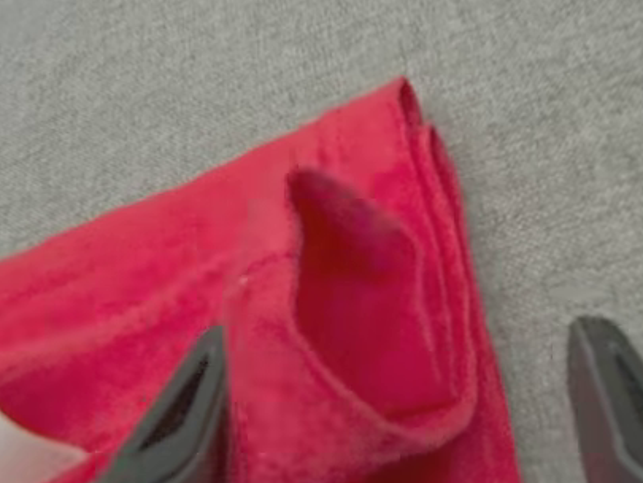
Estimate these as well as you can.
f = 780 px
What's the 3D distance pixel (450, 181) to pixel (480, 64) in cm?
2.8
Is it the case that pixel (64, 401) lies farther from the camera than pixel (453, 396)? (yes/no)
Yes
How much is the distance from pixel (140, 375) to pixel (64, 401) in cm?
1.4
